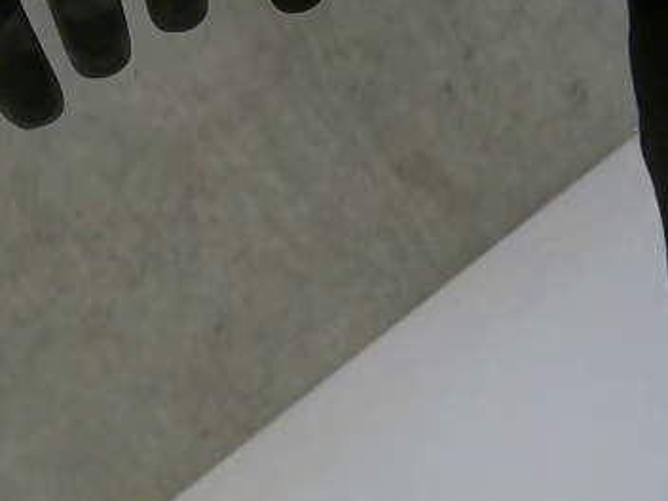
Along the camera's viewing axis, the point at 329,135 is 0.690 metres out.
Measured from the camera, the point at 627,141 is 0.770 metres away.
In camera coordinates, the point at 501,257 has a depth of 0.703 metres.
